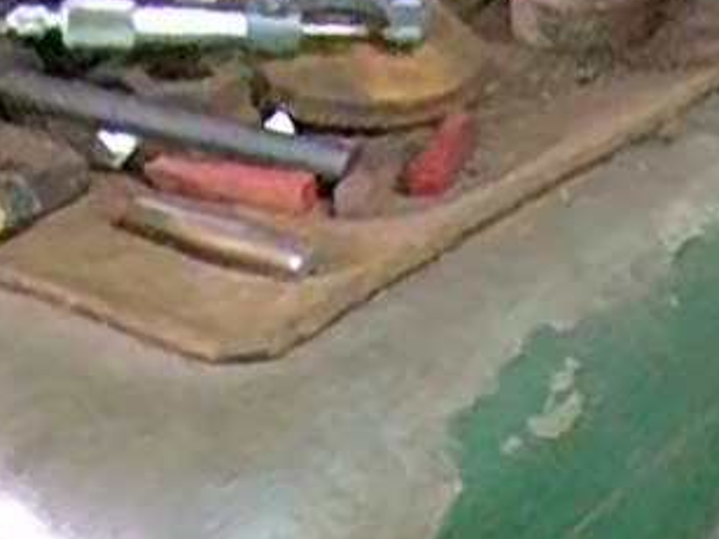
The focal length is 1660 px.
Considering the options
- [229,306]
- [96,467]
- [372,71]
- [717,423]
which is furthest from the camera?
[372,71]

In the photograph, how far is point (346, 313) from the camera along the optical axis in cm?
41.8

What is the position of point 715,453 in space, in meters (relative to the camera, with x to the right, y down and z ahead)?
(0.103, 0.054, 0.486)

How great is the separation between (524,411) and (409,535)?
0.05 metres

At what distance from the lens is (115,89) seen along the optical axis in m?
0.54

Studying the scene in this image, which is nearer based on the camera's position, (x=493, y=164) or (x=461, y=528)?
(x=461, y=528)

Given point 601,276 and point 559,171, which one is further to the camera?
point 559,171

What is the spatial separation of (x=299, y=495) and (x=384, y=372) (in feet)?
0.17

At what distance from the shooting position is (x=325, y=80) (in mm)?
552

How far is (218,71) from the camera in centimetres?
54.2

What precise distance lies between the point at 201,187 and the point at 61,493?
0.474ft

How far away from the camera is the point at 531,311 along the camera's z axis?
16.86 inches

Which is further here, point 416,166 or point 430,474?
point 416,166

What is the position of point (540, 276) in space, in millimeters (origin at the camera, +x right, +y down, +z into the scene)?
(48, 2, 442)

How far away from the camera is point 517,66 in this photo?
585 millimetres

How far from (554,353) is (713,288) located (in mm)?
80

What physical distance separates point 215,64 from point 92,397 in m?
0.19

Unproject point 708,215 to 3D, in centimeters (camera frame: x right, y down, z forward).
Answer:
(10.2, -1.6, 48.8)

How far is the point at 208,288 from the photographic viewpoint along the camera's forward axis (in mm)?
440

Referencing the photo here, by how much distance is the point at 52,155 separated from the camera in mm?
503

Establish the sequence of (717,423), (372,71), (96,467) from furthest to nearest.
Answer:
(372,71), (717,423), (96,467)

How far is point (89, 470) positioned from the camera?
366 mm

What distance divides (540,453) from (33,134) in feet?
0.66
